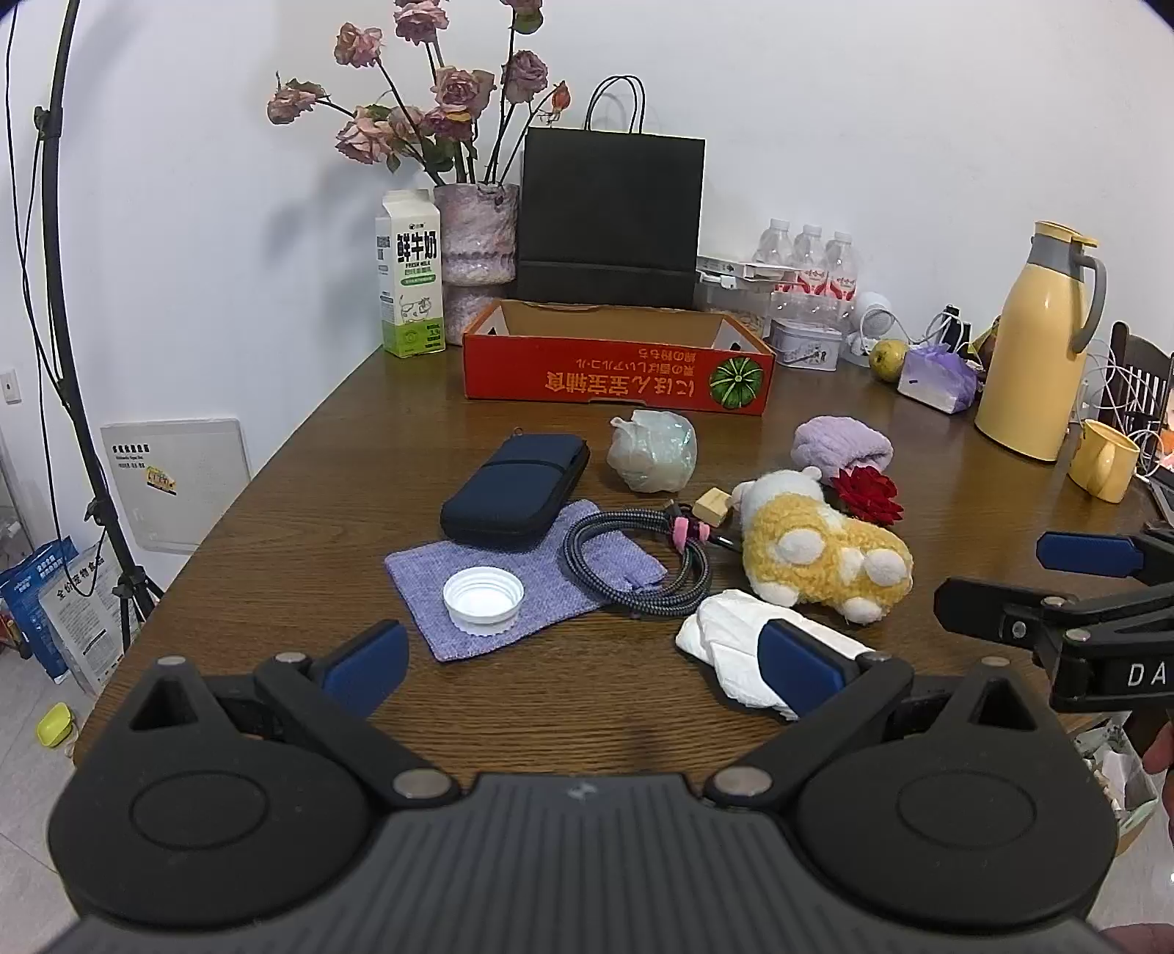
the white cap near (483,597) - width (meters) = 0.039
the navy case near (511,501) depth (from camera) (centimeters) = 33.5
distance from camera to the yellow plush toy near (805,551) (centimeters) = 27.2
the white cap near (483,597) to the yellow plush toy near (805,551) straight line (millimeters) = 169
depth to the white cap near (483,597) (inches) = 10.7
